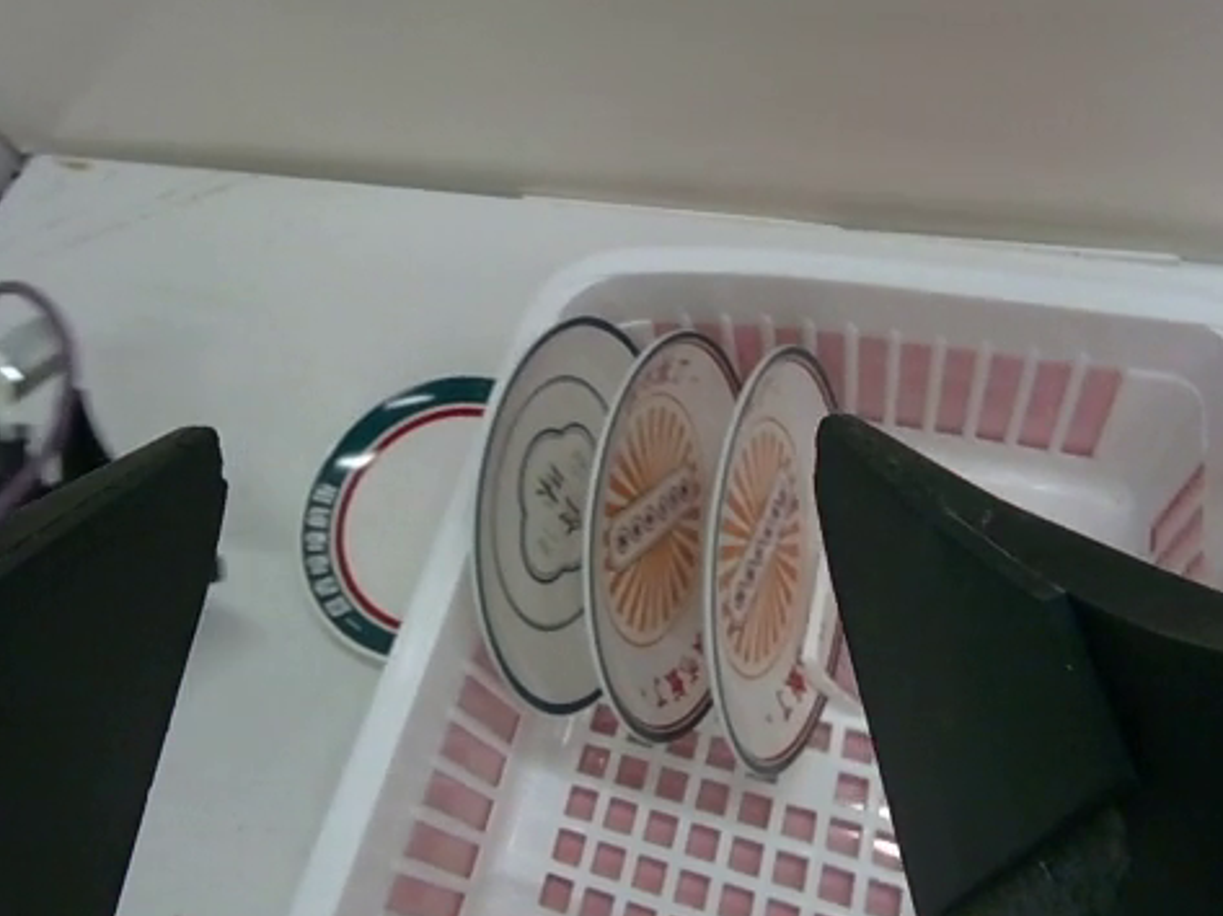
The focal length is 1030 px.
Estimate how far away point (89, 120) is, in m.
0.855
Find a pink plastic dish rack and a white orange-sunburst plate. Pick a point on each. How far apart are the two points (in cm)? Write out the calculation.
Pink plastic dish rack: pixel (1107, 407), depth ≈ 46.6 cm
White orange-sunburst plate: pixel (764, 567), depth ≈ 44.5 cm
Offset in the image plane ≈ 17.6 cm
Depth offset = 46.6 − 44.5 = 2.1 cm
Straight-line distance = √(offset in the image plane² + depth offset²) = √(17.6² + 2.1²) = 17.7 cm
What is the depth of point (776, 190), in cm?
66.8
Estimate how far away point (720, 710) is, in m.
0.381
